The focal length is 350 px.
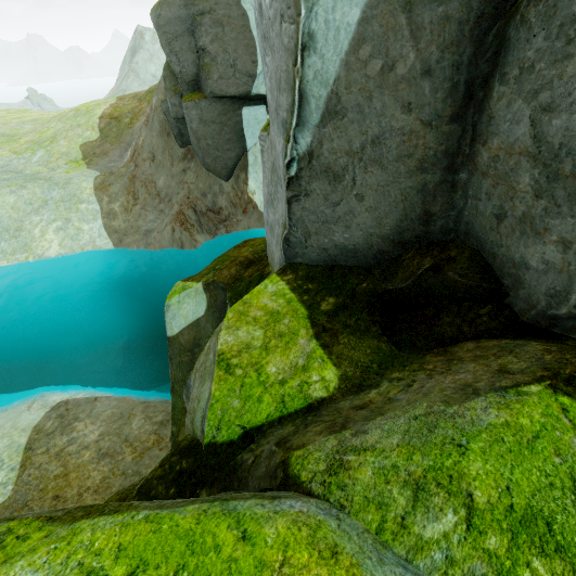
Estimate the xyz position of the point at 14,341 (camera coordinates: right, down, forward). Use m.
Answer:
(-16.50, 3.18, 21.94)

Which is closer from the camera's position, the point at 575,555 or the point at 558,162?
the point at 575,555

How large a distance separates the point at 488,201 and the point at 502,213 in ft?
0.75

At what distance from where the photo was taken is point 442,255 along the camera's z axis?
4.39 meters

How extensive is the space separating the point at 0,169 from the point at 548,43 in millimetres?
37201

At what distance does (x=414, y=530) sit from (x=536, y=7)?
411 centimetres

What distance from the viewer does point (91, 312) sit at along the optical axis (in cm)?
2255

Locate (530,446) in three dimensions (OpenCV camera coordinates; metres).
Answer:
(1.36, 0.88, 1.90)

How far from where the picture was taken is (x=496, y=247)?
3.93 m

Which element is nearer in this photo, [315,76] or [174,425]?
[315,76]

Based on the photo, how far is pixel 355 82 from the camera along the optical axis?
376 cm

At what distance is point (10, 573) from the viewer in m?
1.34

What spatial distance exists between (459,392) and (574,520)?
1.11 metres

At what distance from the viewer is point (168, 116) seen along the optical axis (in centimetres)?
2329

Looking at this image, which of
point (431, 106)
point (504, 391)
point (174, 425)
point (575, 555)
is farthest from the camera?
point (174, 425)

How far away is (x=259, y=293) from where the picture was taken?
5390 millimetres

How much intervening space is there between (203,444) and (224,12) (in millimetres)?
22893

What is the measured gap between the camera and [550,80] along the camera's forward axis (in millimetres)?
2856

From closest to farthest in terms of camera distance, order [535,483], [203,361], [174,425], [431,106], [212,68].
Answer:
[535,483] < [431,106] < [203,361] < [174,425] < [212,68]

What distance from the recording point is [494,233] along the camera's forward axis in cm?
390

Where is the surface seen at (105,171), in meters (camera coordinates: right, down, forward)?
(-13.81, -8.89, 26.88)

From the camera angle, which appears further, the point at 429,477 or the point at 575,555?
the point at 429,477

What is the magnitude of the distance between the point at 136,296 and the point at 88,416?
38.9 feet
